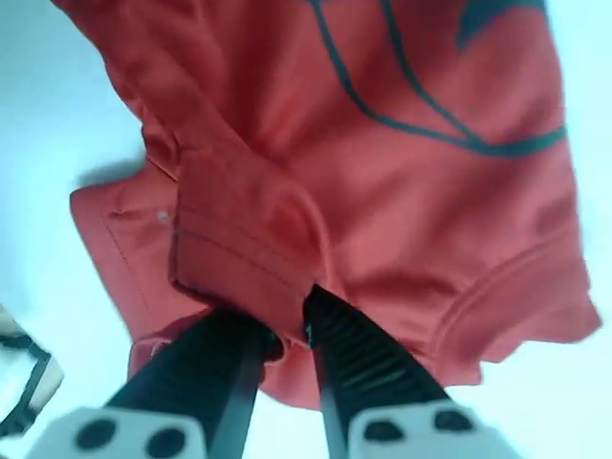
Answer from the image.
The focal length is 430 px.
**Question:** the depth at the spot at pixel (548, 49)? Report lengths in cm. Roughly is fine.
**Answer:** 14 centimeters

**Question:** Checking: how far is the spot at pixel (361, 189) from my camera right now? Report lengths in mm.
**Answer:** 161 millimeters

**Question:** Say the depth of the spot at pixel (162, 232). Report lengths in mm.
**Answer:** 182 millimeters

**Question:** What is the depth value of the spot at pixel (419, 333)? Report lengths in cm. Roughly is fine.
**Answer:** 19 centimeters

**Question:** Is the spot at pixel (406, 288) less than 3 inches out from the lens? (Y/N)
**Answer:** N

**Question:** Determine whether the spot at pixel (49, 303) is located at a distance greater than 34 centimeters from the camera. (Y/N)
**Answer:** N

